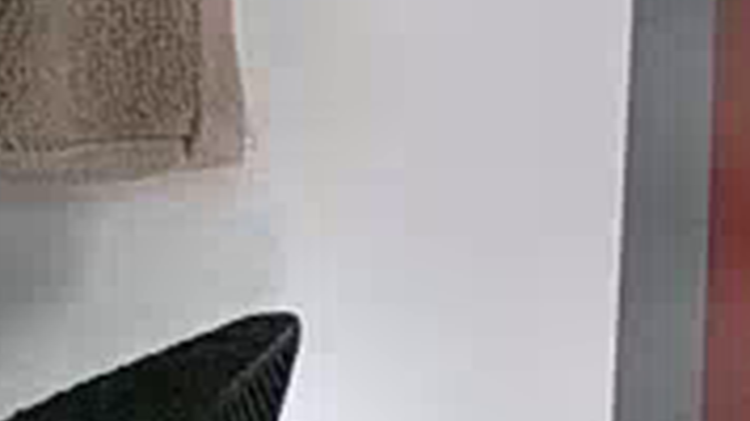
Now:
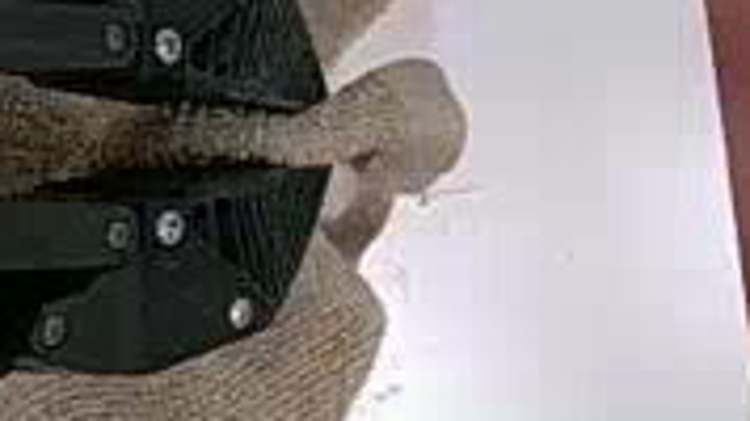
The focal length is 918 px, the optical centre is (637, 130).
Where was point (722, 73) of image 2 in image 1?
[737, 275]
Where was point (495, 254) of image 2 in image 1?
out of view
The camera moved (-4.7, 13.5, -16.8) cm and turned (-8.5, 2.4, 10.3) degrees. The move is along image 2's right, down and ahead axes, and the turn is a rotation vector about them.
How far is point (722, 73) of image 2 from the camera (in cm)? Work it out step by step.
In image 1: (737, 275)
Lens distortion: small
Without the rotation = (737, 275) rotated by (8.5, -2.4, -10.3) degrees = (709, 122)
Disparity in y = 122 - 73 = 49 px
Pixels from centre = 122 - 130 = -8 px
Depth = (focal length * move down - pixels from centre * move ahead) / disparity = (918 * 13.5 - (-8) * (-16.8)) / 49 = (12393 - 134.4) / 49 = 12258.6 / 49 = 250.2 cm
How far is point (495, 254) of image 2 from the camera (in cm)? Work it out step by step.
In image 1: out of view, so can't triangulate
Depth: about 36.9 cm
